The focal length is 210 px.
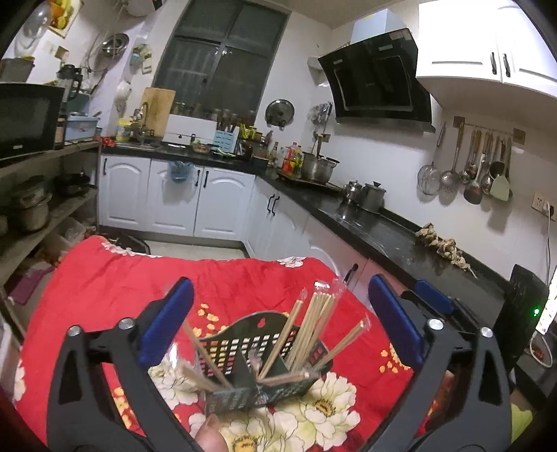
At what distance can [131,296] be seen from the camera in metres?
0.355

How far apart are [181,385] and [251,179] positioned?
153.0cm

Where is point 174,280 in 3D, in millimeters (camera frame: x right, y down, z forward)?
(-246, 141, 456)

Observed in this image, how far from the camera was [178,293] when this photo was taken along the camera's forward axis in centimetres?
8.9

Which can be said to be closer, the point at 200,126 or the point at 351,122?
the point at 351,122

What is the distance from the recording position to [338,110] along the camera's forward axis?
1503 millimetres

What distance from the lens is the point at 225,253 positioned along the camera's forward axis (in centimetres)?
174.3

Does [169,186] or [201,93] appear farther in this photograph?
[201,93]

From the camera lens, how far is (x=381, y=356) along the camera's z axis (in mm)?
367

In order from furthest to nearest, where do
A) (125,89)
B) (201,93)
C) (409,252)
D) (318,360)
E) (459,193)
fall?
(201,93), (125,89), (459,193), (409,252), (318,360)

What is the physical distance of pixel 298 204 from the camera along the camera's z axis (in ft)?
3.362

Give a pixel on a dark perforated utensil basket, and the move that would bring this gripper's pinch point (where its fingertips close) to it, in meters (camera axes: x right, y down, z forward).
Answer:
[259, 342], offset (-0.026, 0.134, 0.134)

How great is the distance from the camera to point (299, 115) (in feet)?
6.888

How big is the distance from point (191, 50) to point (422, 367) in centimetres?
258.8

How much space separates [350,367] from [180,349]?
323mm

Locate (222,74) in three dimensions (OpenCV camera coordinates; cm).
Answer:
(-57.9, -151.8, 179.6)

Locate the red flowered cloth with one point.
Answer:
(115, 278)

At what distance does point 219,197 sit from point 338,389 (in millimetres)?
1512

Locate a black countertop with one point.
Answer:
(383, 229)

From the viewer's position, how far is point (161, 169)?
4.450 ft
